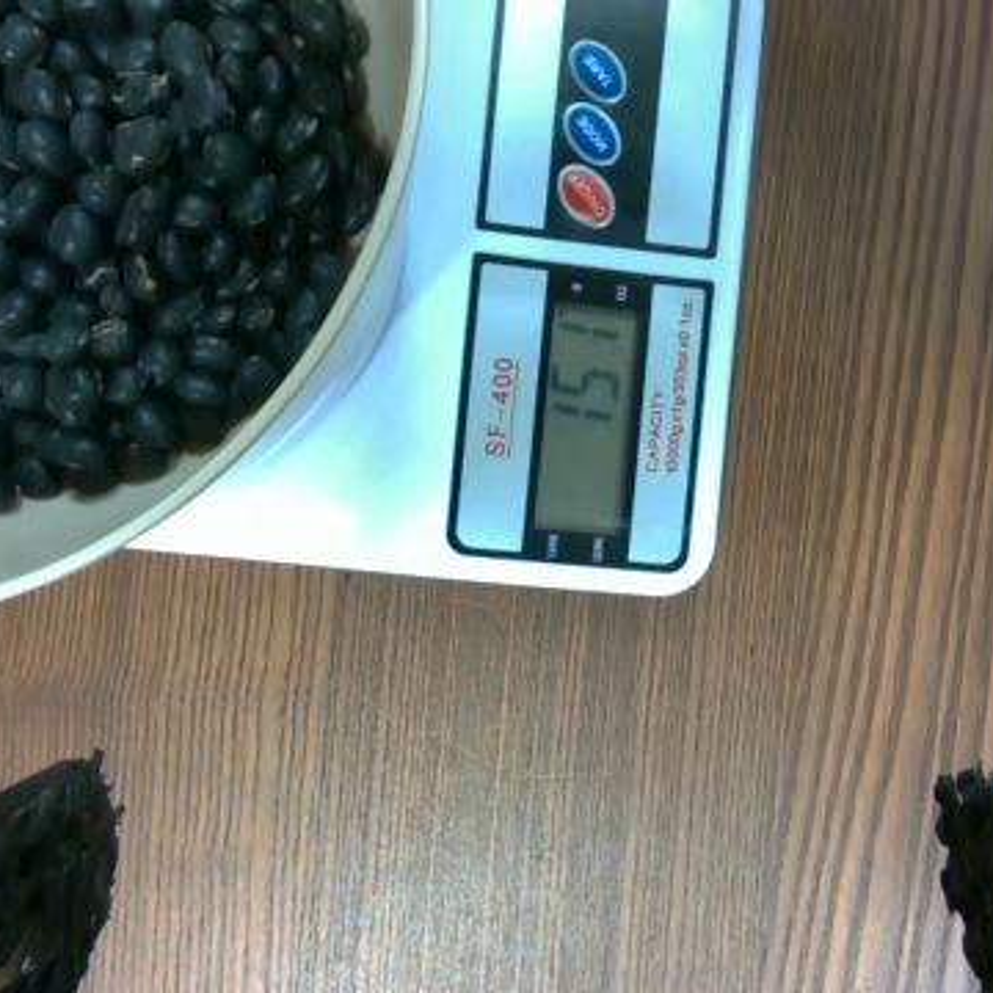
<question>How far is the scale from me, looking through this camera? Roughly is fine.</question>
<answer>about 20 centimeters</answer>
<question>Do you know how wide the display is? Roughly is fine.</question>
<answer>about 2 centimeters</answer>
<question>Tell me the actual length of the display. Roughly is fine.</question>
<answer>about 5 centimeters</answer>
